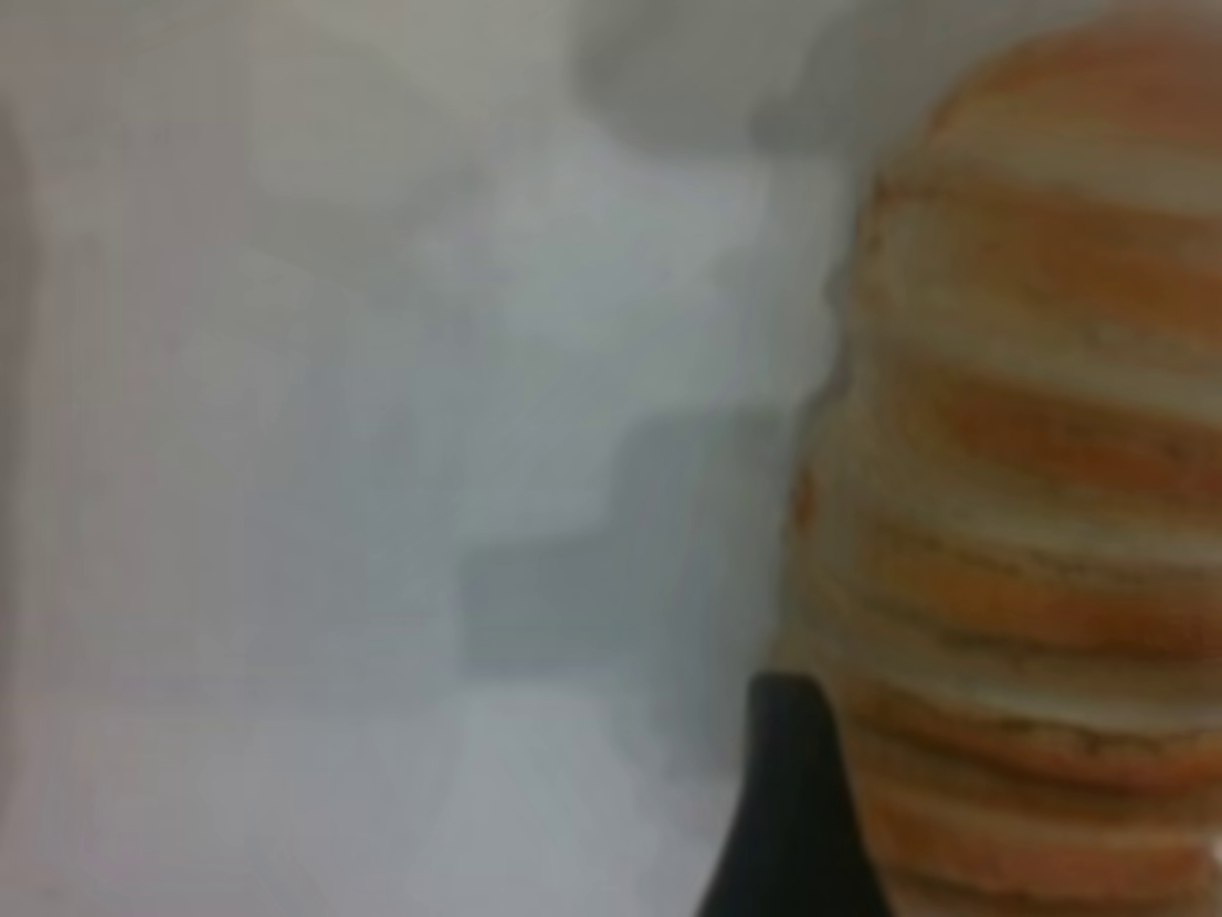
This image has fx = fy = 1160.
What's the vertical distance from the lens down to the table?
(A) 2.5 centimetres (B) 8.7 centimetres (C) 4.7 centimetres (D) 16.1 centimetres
(D) 16.1 centimetres
